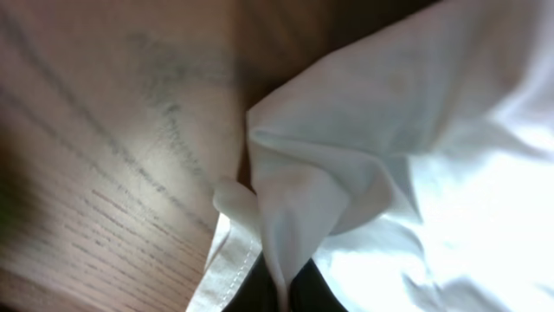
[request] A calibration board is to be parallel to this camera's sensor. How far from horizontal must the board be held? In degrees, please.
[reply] 24
